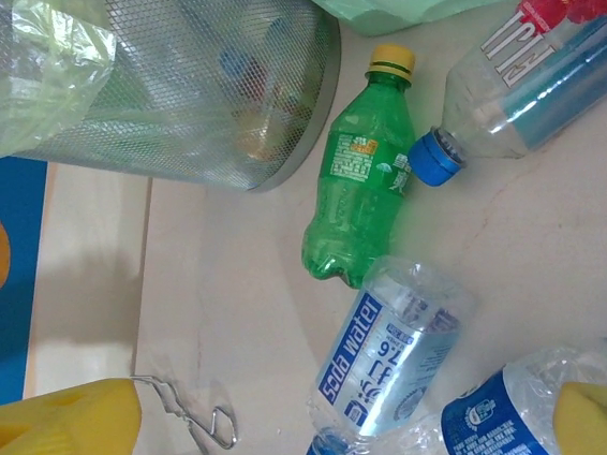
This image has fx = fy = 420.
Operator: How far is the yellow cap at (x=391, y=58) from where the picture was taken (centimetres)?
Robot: Roughly 27.3 cm
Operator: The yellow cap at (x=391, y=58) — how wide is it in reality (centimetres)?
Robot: Roughly 1.7 cm
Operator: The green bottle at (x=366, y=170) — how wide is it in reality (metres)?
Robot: Roughly 0.058 m
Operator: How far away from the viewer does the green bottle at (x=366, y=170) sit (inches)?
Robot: Roughly 10.4 in
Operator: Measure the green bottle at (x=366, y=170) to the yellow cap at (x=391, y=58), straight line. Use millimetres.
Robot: Roughly 77 mm
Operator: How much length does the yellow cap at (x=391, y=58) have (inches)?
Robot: Roughly 1.1 in
